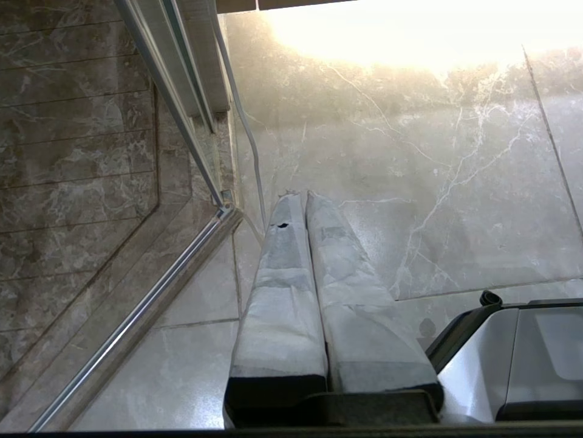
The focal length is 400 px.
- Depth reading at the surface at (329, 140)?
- 714 millimetres
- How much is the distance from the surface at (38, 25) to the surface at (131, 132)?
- 307 millimetres
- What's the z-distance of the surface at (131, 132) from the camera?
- 686 millimetres
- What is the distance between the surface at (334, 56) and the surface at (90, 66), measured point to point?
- 461 millimetres
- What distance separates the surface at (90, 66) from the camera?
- 717 millimetres
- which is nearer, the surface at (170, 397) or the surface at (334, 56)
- the surface at (170, 397)
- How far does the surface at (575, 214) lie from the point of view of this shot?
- 694 millimetres
